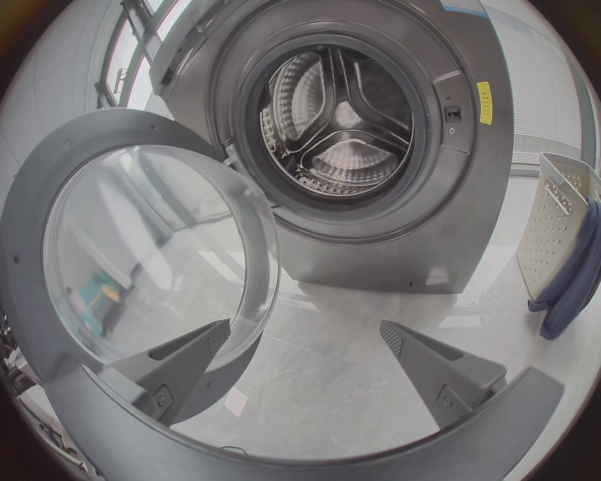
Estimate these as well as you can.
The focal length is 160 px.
Please identify which of the point at 363,293 and the drum seen at 338,119 is nearest the camera. The drum seen at 338,119.
Please identify which of the point at 227,107 and the point at 423,255 is nearest the camera. The point at 227,107.
Please identify which of the point at 366,171 and the point at 417,181 is nearest the camera. The point at 417,181.
Please identify which of the point at 361,328 and the point at 271,138 is nearest the camera. The point at 361,328.
